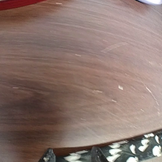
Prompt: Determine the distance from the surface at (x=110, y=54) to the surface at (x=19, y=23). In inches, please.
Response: 5.1 in

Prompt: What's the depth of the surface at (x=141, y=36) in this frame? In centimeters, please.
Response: 21.1 cm

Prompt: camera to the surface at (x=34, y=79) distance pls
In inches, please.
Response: 5.2 in

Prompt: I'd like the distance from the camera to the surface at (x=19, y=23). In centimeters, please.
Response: 14.0 cm

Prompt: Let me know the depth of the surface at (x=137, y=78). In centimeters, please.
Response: 18.3 cm

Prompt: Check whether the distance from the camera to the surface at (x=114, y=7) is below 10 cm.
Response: No

